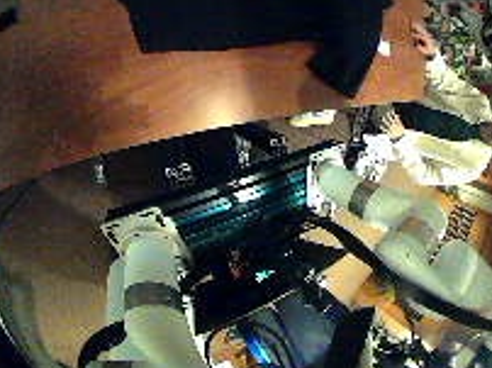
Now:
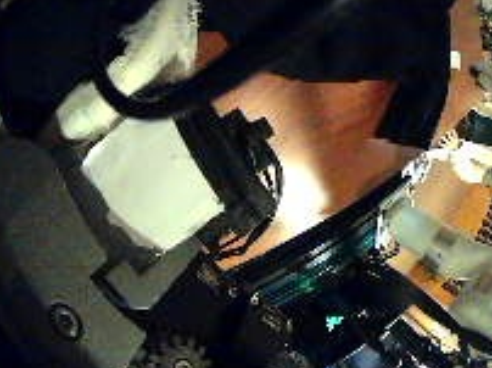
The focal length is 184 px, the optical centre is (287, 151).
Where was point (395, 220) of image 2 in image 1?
[324, 175]
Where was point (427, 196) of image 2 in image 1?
hidden
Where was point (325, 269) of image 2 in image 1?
[249, 211]
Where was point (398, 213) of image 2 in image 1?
[327, 169]
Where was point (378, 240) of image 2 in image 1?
[310, 198]
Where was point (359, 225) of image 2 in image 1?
[287, 170]
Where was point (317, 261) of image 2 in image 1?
[246, 195]
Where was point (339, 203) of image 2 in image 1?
[261, 113]
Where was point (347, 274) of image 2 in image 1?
[278, 229]
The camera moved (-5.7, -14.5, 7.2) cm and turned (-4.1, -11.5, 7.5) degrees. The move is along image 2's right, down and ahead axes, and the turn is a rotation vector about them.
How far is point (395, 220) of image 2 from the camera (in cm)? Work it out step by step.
Same point in image 1: (324, 175)
Lens distortion: too large to triangulate
Estimated depth ≈ 36.2 cm
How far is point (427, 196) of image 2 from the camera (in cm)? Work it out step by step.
Same point in image 1: hidden, so can't triangulate
Estimated depth ≈ 219.4 cm
